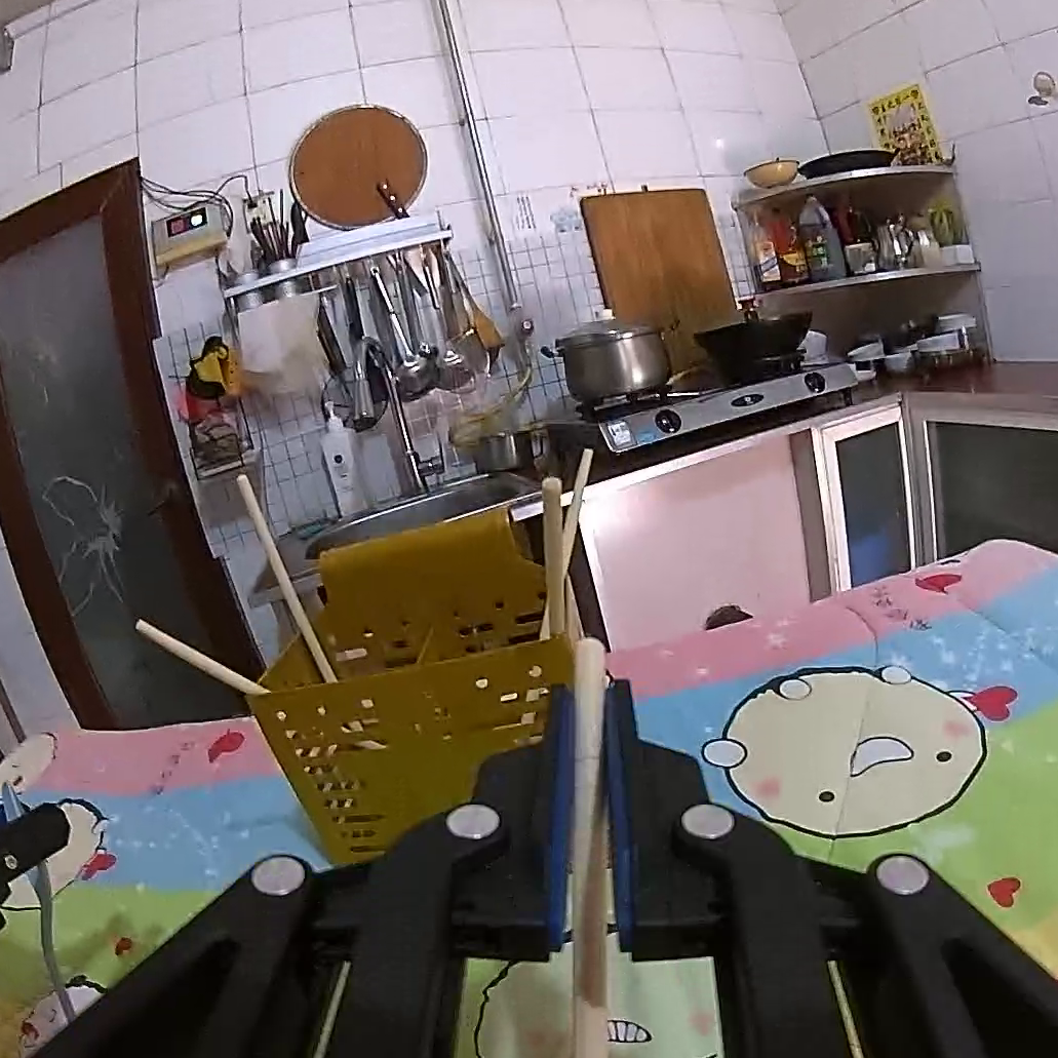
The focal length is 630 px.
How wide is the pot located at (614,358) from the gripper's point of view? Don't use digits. twenty-three centimetres
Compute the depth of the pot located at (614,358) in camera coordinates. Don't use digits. one hundred thirty-four centimetres
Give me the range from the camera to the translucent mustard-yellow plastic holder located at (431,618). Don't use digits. thirty-two centimetres
